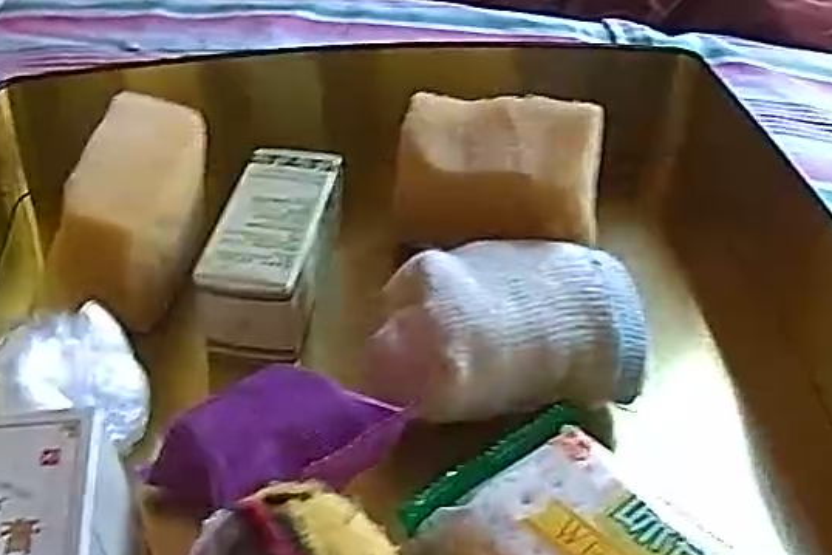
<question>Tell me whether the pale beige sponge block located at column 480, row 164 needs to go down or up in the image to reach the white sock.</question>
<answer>down</answer>
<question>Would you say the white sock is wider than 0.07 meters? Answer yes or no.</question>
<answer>No.</answer>
